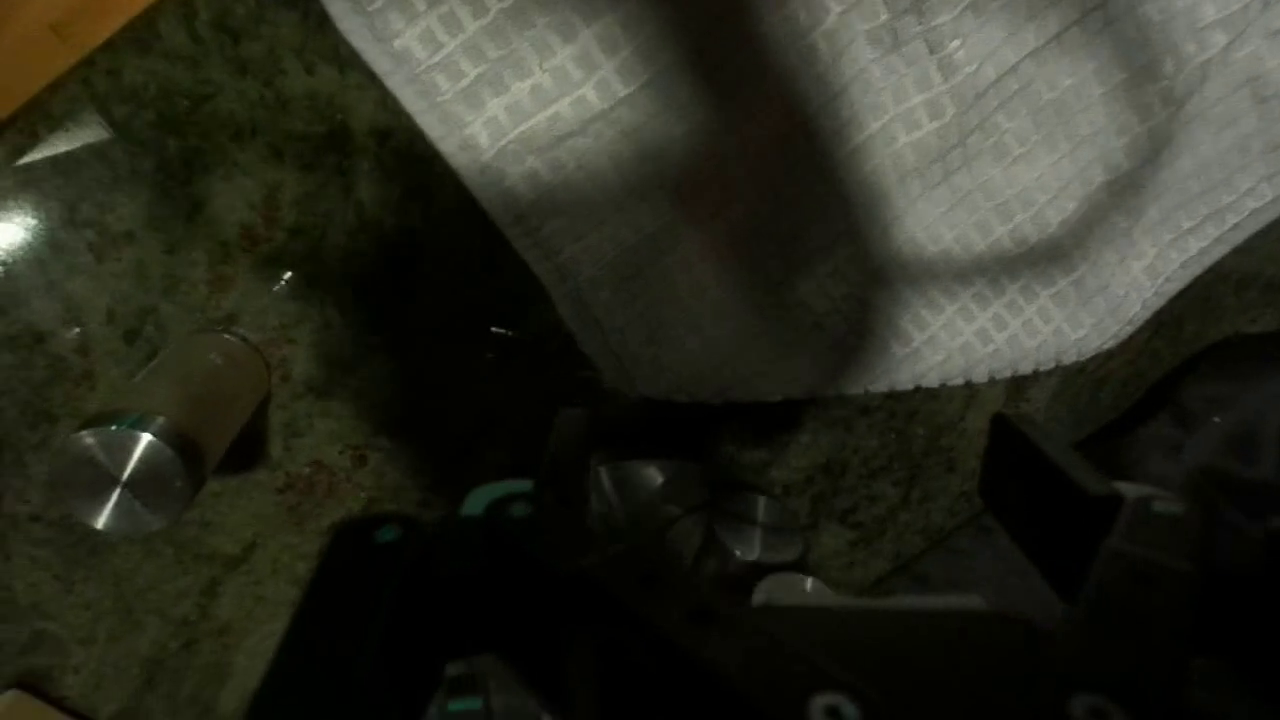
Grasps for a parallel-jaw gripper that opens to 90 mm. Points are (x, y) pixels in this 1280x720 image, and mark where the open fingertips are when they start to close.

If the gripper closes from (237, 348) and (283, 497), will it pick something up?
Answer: No

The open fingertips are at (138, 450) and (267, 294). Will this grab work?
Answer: No

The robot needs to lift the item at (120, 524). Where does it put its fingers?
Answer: [[65, 391], [236, 490]]

